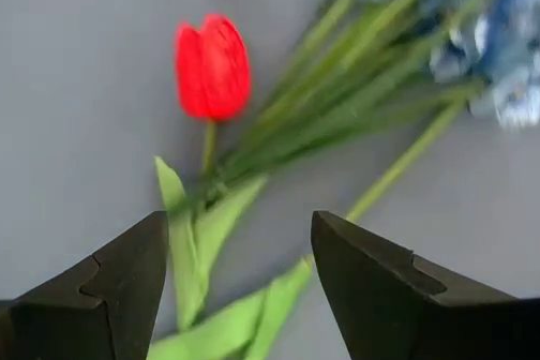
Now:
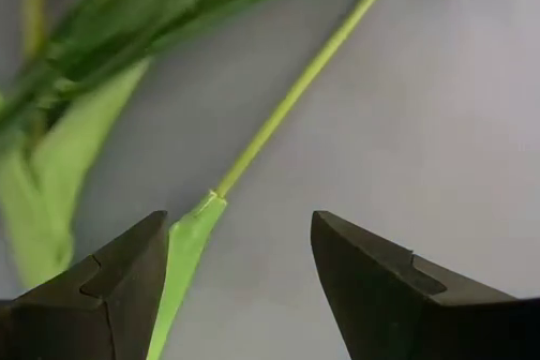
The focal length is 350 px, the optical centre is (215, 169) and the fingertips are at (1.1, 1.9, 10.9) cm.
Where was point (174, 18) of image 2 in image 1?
[291, 152]
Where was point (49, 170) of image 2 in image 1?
[204, 235]
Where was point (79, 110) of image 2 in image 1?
[225, 200]
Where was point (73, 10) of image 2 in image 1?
[231, 147]
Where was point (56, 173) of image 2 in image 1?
[207, 237]
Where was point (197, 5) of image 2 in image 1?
[311, 142]
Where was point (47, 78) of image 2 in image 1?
[212, 182]
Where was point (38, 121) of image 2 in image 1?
[203, 209]
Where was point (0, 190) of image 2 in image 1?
[177, 244]
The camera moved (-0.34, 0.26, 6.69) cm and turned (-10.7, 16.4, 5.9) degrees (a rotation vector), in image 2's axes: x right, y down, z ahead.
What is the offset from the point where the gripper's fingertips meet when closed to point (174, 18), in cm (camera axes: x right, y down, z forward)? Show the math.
Same point in image 1: (291, 152)
Lens distortion: small
Without the rotation = (291, 152) rotated by (10.7, -16.4, -5.9) degrees = (185, 83)
Shift in y = 83 - 18 = 65 px
Pixels from centre = 83 - 169 = -86 px
Depth = (focal length × move down - pixels from centre × move ahead) / shift = (350 × 0.26 - (-86) × 6.69) / 65 = (91 - (-575.34)) / 65 = 666.34 / 65 = 10.3 cm
Right of the camera = (x - centre x) × depth / focal length = (174 - 215) × 10.3 / 350 = -1.2 cm
Down from the camera = (y - centre y) × depth / focal length = (18 - 169) × 10.3 / 350 = -4.4 cm
From the fingertips = (right, down, depth) - fingertips = (-1.2, -4.4, 10.3) - (1.1, 1.9, 10.9) = (-2.3, -6.3, -0.6) cm
Would the fingertips close on that exact spot? no
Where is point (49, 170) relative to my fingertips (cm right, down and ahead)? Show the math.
Same point in image 1: (204, 235)
Lens distortion: small
Without the rotation = (204, 235) rotated by (10.7, -16.4, -5.9) degrees = (105, 176)
Shift in x = 105 - 49 = 56 px
Pixels from centre = 105 - 215 = -110 px
Depth = (focal length × move right - pixels from centre × move ahead) / shift = (350 × (-0.34) - (-110) × 6.69) / 56 = (-119 - (-735.9)) / 56 = 616.9 / 56 = 11.0 cm
Right of the camera = (x - centre x) × depth / focal length = (49 - 215) × 11.0 / 350 = -5.2 cm
Down from the camera = (y - centre y) × depth / focal length = (170 - 169) × 11.0 / 350 = 0.0 cm
From the fingertips = (right, down, depth) - fingertips = (-5.2, 0.0, 11.0) - (1.1, 1.9, 10.9) = (-6.3, -1.9, 0.1) cm
Would the fingertips close on that exact spot? no
